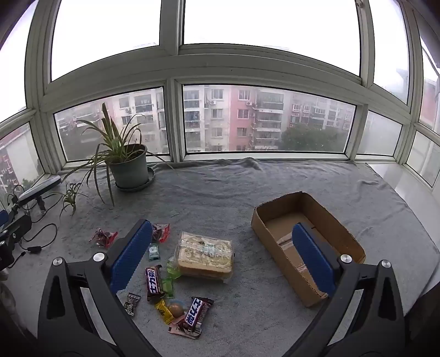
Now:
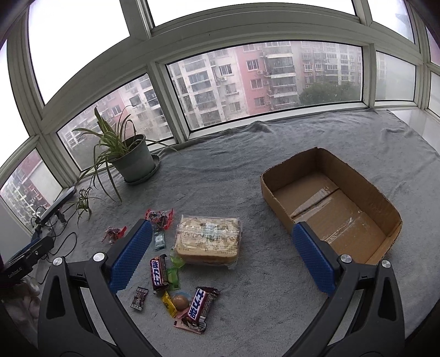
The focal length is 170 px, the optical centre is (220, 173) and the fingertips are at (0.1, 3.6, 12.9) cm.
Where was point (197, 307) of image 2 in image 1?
[194, 314]
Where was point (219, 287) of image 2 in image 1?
[212, 298]
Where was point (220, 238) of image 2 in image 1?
[217, 256]
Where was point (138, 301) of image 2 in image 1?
[130, 307]
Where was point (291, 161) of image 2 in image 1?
[280, 200]
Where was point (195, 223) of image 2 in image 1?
[195, 240]
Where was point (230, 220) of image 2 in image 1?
[225, 242]
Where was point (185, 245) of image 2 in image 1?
[188, 259]
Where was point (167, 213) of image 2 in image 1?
[163, 227]
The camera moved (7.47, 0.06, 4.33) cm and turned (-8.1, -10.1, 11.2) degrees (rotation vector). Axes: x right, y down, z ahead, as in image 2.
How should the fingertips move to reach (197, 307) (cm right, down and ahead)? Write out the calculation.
Same point in image 1: (194, 314)
Lens distortion: too large to triangulate
Depth by eye ≈ 19.6 cm
Right of the camera ≈ -3.6 cm
Down from the camera ≈ 20.5 cm
From the fingertips = (right, down, depth) - fingertips = (-3.6, 20.5, 19.6) - (0.1, 3.6, 12.9) = (-3.7, 16.9, 6.7) cm
Between the fingers? no
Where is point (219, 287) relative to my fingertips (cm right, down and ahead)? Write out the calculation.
Same point in image 1: (212, 298)
Lens distortion: too large to triangulate
Depth by eye ≈ 23.3 cm
Right of the camera ≈ -0.2 cm
Down from the camera ≈ 18.7 cm
From the fingertips = (right, down, depth) - fingertips = (-0.2, 18.7, 23.3) - (0.1, 3.6, 12.9) = (-0.3, 15.1, 10.4) cm
Between the fingers? no
